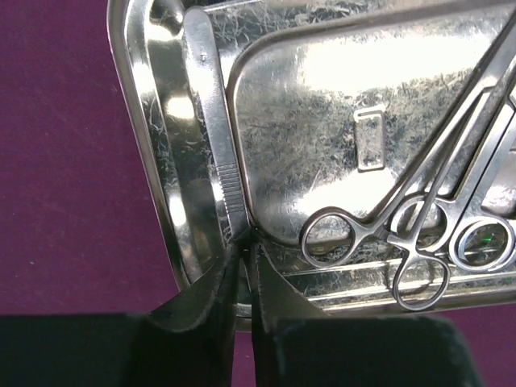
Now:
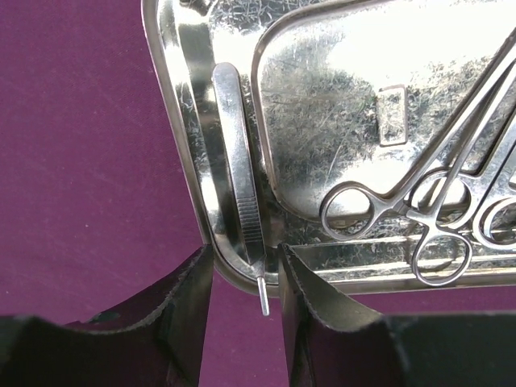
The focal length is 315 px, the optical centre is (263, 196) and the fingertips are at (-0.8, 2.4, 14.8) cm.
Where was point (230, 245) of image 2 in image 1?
[199, 265]
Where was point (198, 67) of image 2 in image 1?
[169, 87]
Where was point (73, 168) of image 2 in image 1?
[17, 196]
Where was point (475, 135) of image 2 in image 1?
[449, 160]
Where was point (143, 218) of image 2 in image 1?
[102, 252]
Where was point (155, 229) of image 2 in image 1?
[116, 264]
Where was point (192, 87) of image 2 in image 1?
[161, 108]
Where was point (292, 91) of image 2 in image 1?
[269, 114]
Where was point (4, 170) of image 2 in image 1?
out of view
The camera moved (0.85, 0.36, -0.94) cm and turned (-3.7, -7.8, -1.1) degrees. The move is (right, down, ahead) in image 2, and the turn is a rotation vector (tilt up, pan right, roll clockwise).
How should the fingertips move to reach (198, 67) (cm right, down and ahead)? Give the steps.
In image 1: (169, 87)
Lens distortion: small
With the camera's turn undone = (169, 87) rotated by (3.7, 7.8, 1.1) degrees = (215, 66)
Shift in x = 215 − 198 = 17 px
Pixels from centre = 215 − 263 = -48 px
Depth = (focal length × move right − pixels from centre × move ahead) ÷ shift = (315 × 0.85 − (-48) × (-0.94)) ÷ 17 = (267.75 − 45.12) ÷ 17 = 222.63 ÷ 17 = 13.1 cm
Right of the camera = (x − centre x) × depth ÷ focal length = (198 − 263) × 13.1 ÷ 315 = -2.7 cm
Down from the camera = (y − centre y) × depth ÷ focal length = (67 − 196) × 13.1 ÷ 315 = -5.4 cm
Offset = (right, down, depth) − fingertips = (-2.7, -5.4, 13.1) − (-0.8, 2.4, 14.8) = (-1.9, -7.8, -1.7) cm
Would closing now pinch that exact spot? no
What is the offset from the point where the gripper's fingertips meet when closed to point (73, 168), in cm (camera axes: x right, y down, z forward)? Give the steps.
In image 1: (17, 196)
Lens distortion: small
With the camera's turn undone = (17, 196) rotated by (3.7, 7.8, 1.1) degrees = (79, 173)
Shift in x = 79 − 73 = 6 px, too small to triangulate
Depth ≈ 16.8 cm
Right of the camera = (x − centre x) × depth ÷ focal length = (73 − 263) × 16.8 ÷ 315 = -10.1 cm
Down from the camera = (y − centre y) × depth ÷ focal length = (168 − 196) × 16.8 ÷ 315 = -1.5 cm
Offset = (right, down, depth) − fingertips = (-10.1, -1.5, 16.8) − (-0.8, 2.4, 14.8) = (-9.3, -3.9, 2.0) cm
Would closing now pinch that exact spot? no
